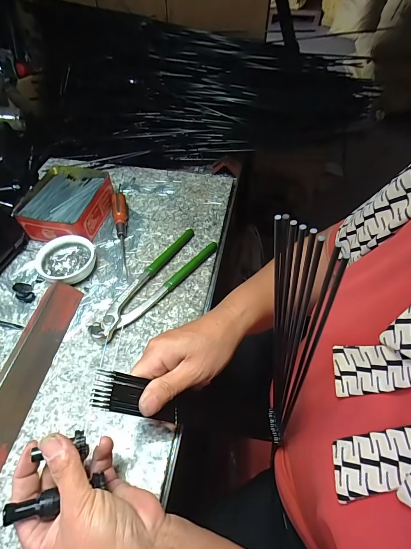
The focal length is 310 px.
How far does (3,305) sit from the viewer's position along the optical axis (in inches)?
15.41

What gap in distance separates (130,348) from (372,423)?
0.24 metres

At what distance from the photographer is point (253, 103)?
56.7 centimetres

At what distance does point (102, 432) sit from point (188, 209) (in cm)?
33.4

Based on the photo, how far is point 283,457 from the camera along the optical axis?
36.2cm

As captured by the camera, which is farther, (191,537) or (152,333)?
(152,333)

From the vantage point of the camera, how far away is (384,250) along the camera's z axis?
248 millimetres

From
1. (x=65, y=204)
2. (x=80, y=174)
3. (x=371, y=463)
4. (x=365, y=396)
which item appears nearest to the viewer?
(x=371, y=463)

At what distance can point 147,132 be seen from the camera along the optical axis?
583 millimetres

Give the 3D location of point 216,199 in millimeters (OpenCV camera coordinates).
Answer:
(19, -124, 513)

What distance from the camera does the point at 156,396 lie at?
0.26 meters

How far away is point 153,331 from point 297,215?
3.624 feet

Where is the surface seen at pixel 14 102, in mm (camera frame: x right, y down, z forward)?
(-379, -340, 613)

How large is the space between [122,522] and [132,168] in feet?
1.70

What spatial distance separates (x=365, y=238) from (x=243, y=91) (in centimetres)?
42.8

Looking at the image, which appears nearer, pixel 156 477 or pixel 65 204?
pixel 156 477

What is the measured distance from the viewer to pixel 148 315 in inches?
14.88

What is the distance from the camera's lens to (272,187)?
1211mm

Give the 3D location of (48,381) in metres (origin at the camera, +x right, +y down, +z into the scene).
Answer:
(-0.167, 0.114, 0.331)

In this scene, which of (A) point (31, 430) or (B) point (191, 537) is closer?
(B) point (191, 537)

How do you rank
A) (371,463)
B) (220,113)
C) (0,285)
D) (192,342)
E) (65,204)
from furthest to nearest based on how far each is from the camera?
1. (220,113)
2. (65,204)
3. (0,285)
4. (192,342)
5. (371,463)

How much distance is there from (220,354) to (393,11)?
8.998 ft

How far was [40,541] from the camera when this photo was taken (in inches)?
8.24
